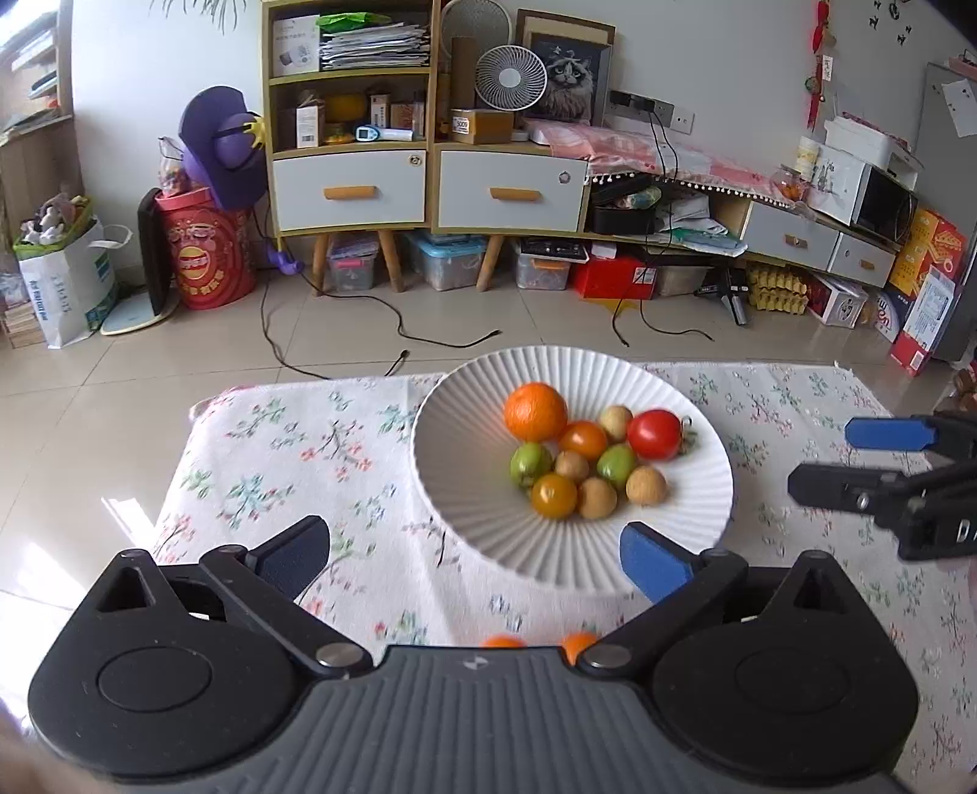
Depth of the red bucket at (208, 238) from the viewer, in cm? 96.0
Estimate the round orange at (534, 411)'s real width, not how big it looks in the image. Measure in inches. 1.6
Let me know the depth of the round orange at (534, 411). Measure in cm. 29.0
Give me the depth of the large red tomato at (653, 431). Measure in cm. 28.2
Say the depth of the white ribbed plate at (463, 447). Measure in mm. 290
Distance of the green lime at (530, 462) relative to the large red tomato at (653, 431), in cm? 8.4
